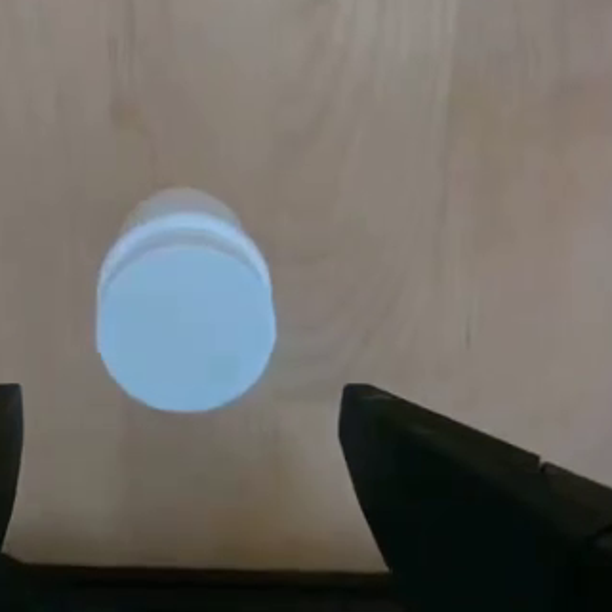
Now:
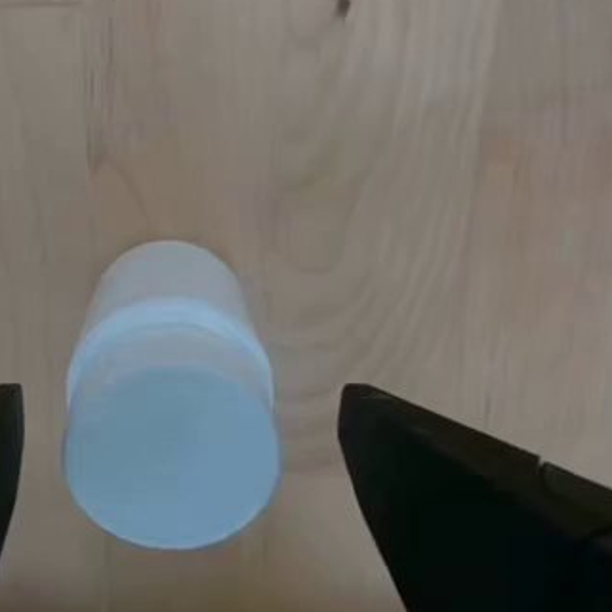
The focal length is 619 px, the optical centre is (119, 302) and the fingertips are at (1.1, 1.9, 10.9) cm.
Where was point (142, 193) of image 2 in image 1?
[159, 148]
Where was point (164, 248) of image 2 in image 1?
[179, 191]
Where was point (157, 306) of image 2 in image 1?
[175, 217]
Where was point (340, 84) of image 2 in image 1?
[328, 51]
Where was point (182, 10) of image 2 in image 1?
out of view
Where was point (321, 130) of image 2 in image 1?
[312, 94]
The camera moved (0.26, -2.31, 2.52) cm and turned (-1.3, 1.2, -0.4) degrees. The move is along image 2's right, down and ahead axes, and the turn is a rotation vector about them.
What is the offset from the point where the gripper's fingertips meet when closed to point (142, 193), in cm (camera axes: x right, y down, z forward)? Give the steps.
Match in image 1: (159, 148)
Lens distortion: small
Without the rotation = (159, 148) rotated by (1.3, -1.2, 0.4) degrees = (147, 133)
Disparity in y = 133 - 193 = -60 px
Pixels from centre = 133 - 302 = -169 px
Depth = (focal length × move down - pixels from centre × move ahead) / disparity = (619 × (-2.31) - (-169) × 2.52) / (-60) = (-1429.89 - (-425.88)) / (-60) = -1004.01 / (-60) = 16.7 cm
Right of the camera = (x - centre x) × depth / focal length = (142 - 119) × 16.7 / 619 = 0.6 cm
Down from the camera = (y - centre y) × depth / focal length = (193 - 302) × 16.7 / 619 = -2.9 cm
Offset = (right, down, depth) - fingertips = (0.6, -2.9, 16.7) - (1.1, 1.9, 10.9) = (-0.5, -4.8, 5.8) cm
Between the fingers? no
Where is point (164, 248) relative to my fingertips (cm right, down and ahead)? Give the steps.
Match in image 1: (179, 191)
Lens distortion: small
Without the rotation = (179, 191) rotated by (1.3, -1.2, 0.4) degrees = (167, 177)
Disparity in y = 177 - 248 = -71 px
Pixels from centre = 177 - 302 = -125 px
Depth = (focal length × move down - pixels from centre × move ahead) / disparity = (619 × (-2.31) - (-125) × 2.52) / (-71) = (-1429.89 - (-315)) / (-71) = -1114.89 / (-71) = 15.7 cm
Right of the camera = (x - centre x) × depth / focal length = (164 - 119) × 15.7 / 619 = 1.1 cm
Down from the camera = (y - centre y) × depth / focal length = (248 - 302) × 15.7 / 619 = -1.4 cm
Offset = (right, down, depth) - fingertips = (1.1, -1.4, 15.7) - (1.1, 1.9, 10.9) = (0.0, -3.3, 4.8) cm
Between the fingers? no
